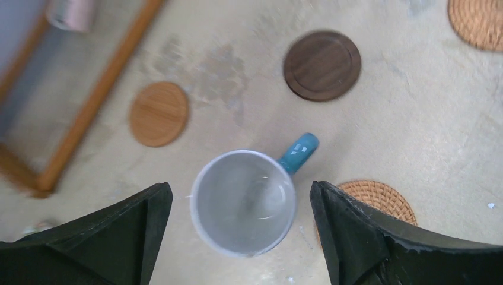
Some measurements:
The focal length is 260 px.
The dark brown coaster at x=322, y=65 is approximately 8.8 cm in width.
